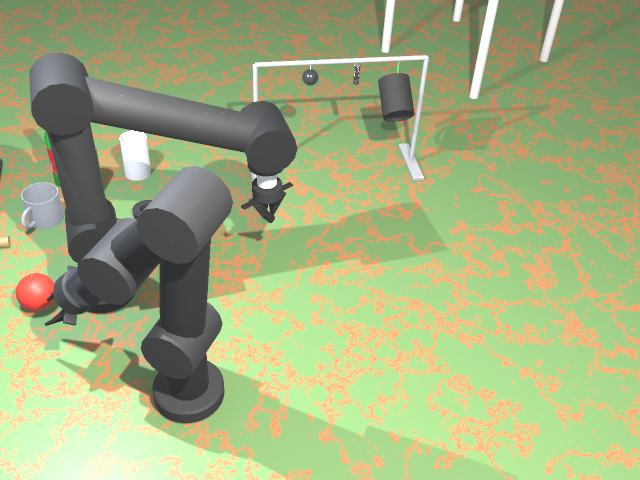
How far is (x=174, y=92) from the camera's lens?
2281mm

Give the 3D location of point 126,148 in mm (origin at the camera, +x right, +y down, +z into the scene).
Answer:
(-486, -230, 1884)

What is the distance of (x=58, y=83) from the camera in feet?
4.085

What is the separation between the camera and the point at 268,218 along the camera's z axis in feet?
5.372

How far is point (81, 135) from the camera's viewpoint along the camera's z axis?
1.343 meters

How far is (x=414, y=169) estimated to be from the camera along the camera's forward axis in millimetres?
2020

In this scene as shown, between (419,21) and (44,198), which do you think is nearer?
(44,198)

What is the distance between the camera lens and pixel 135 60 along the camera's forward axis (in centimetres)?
241.6

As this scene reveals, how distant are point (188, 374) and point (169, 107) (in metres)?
0.483

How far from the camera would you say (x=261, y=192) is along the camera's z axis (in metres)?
1.566

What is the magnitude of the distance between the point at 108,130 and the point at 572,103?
1407 millimetres

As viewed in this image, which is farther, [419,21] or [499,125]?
[419,21]

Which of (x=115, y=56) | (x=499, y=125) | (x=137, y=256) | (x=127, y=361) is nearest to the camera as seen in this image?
(x=137, y=256)

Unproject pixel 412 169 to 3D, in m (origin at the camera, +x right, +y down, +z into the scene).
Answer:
(0.249, -0.190, 2.020)

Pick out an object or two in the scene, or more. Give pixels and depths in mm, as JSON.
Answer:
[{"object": "mug", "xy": [41, 212], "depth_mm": 1760}]

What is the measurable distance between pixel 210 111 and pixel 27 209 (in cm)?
59.9

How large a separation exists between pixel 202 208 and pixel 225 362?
516 millimetres

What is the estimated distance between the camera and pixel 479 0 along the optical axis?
9.439ft
